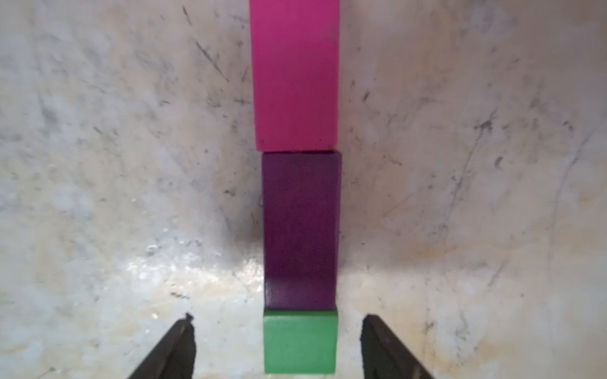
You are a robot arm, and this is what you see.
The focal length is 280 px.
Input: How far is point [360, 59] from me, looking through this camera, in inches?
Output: About 4.3in
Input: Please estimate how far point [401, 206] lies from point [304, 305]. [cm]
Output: About 5.6cm
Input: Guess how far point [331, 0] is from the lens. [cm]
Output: About 8.9cm
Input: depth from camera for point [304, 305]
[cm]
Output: About 11.3cm
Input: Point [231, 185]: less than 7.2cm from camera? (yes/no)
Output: No
